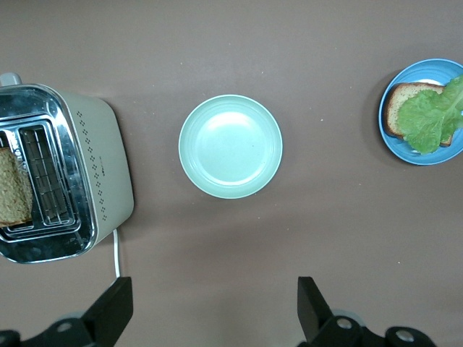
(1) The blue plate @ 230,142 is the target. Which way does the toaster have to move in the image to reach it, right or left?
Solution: right
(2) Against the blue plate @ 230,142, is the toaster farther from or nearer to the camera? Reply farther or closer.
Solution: closer
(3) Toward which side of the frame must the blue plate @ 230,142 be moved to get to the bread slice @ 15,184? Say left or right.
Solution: left
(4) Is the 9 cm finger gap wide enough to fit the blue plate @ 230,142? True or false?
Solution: false
